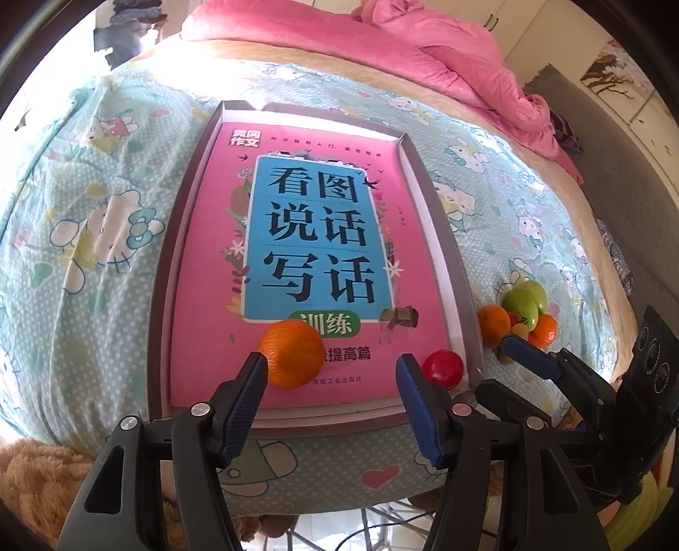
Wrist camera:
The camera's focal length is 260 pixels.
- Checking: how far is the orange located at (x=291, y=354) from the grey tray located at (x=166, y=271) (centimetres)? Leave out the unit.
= 9.6
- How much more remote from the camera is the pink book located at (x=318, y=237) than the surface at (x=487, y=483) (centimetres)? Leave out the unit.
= 16.1
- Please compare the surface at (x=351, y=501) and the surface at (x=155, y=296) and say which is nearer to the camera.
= surface at (x=155, y=296)
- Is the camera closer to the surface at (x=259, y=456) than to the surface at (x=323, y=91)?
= yes
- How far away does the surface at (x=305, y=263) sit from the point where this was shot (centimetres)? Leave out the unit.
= 19.2
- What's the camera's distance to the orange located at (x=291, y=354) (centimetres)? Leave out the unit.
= 13.5
